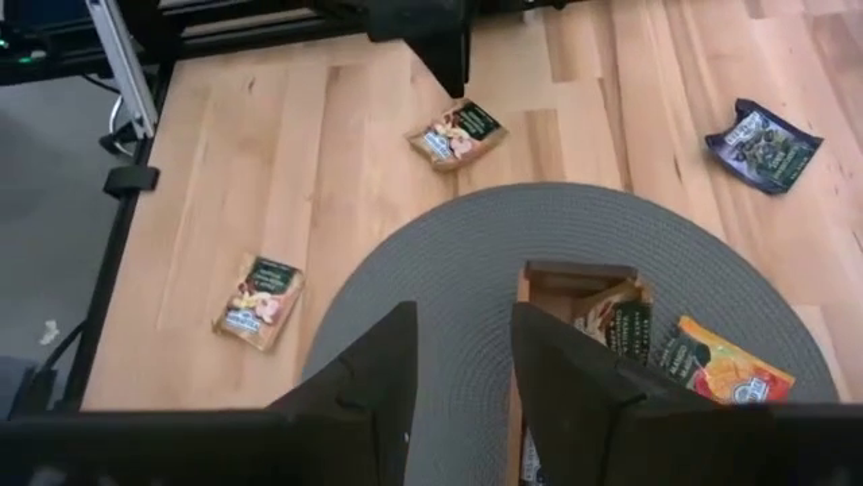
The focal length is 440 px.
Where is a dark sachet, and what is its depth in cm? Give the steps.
Position in the image: (762, 149)
Edge pixels: (742, 178), (776, 116)
Apparent size = √((776 − 742)² + (178 − 116)²) = 71 px
Physical size ≈ 6.0 cm
Distance = focal length × physical size ÷ apparent size = 440 × 6.0 ÷ 71 = 37.2 cm
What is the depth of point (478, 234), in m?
0.369
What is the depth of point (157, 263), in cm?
41.5
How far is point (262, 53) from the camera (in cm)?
49.8
